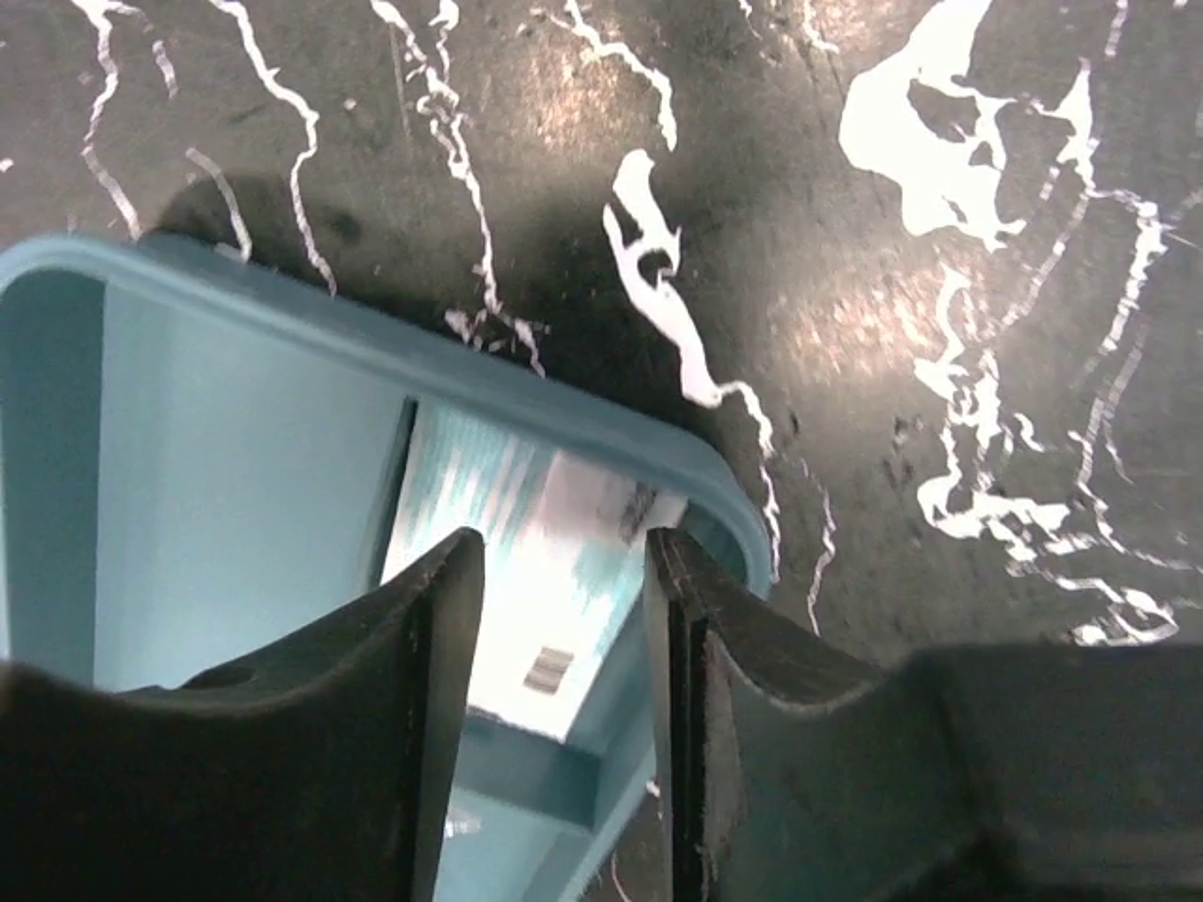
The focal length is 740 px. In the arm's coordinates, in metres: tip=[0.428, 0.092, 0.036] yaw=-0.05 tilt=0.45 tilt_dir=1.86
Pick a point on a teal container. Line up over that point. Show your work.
Teal container: at (207, 412)
Spot straight below the gripper: (572, 512)
Error right in the image ≈ -0.086 m
Error up in the image ≈ 0.015 m
Image right, in the arm's axes = (cos(yaw), sin(yaw)) = (cos(-0.05), sin(-0.05)) = (0.999, -0.050)
Image up, in the arm's axes = (-sin(yaw), cos(yaw)) = (0.050, 0.999)
Move = error right × image right + error up × image up = -0.086 × (0.999, -0.050) + 0.015 × (0.050, 0.999) = (-0.085, 0.019) m
Target = tip + move = (0.428, 0.092) + (-0.085, 0.019) = (0.343, 0.111) m
Distance to move = √((-0.085)² + 0.019²) = 0.087 m
Lined up to begin with (within 0.02 m)? 0.087 ≥ 0.02, so no
